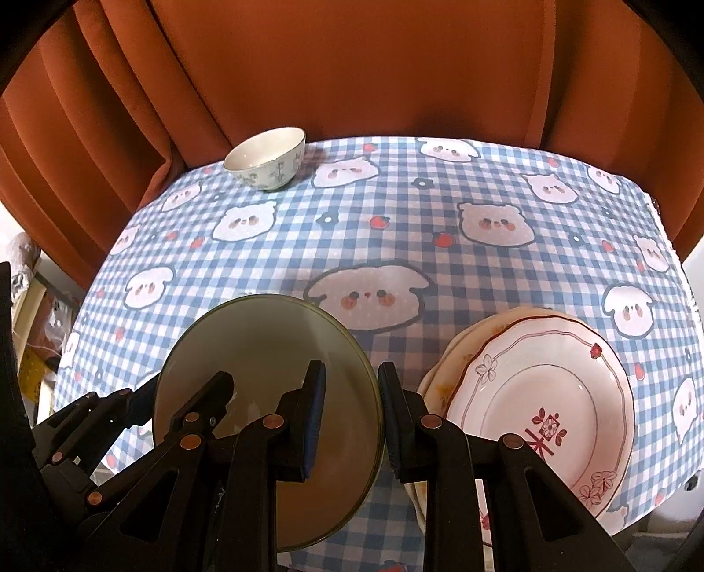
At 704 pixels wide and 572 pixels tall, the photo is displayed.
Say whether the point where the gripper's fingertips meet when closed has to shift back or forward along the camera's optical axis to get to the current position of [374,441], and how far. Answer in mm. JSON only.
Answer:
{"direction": "back", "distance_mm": 37}

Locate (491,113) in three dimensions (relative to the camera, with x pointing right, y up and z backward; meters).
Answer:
(0.244, 0.322, -0.332)

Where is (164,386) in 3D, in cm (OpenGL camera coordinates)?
(-10.1, -4.6, -11.8)

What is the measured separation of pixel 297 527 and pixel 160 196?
670mm

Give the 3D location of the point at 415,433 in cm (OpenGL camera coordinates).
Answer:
(1.9, -3.8, -7.1)

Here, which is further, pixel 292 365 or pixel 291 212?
pixel 291 212

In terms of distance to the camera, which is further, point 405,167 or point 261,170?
point 405,167

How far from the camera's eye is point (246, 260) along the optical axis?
1.042ft

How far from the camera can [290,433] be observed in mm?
71

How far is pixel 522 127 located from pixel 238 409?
21.99 inches

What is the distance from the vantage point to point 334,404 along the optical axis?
0.119m

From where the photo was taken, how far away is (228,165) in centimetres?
33.6

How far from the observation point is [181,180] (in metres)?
0.489

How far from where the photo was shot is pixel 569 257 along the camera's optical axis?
253mm

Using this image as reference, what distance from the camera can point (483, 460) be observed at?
0.198 feet

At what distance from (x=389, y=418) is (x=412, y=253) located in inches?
9.07

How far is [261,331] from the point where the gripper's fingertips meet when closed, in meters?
0.050

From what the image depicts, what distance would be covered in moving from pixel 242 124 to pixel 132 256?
1.076 ft

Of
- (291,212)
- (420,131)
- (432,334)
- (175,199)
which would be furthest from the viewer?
(175,199)

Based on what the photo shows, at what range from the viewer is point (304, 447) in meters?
0.065

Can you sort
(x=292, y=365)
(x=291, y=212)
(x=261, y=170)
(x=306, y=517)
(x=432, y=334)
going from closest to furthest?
(x=306, y=517)
(x=292, y=365)
(x=432, y=334)
(x=261, y=170)
(x=291, y=212)

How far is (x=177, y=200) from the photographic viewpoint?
445 millimetres

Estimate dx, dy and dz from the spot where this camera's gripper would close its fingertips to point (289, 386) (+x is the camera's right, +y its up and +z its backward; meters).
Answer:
(-0.033, -0.008, -0.006)

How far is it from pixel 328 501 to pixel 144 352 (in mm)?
314

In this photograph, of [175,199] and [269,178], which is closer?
[269,178]

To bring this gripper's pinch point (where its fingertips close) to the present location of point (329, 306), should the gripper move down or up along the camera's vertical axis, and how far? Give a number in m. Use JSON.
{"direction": "up", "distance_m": 0.033}

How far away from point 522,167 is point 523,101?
0.123m
